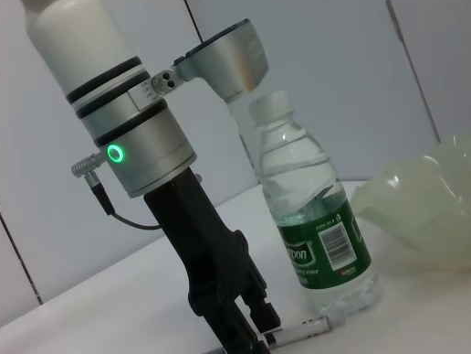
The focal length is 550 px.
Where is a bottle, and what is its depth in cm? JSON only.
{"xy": [305, 196], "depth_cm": 40.4}
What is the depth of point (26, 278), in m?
0.79
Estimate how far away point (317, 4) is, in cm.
68.0
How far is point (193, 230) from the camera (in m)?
0.38
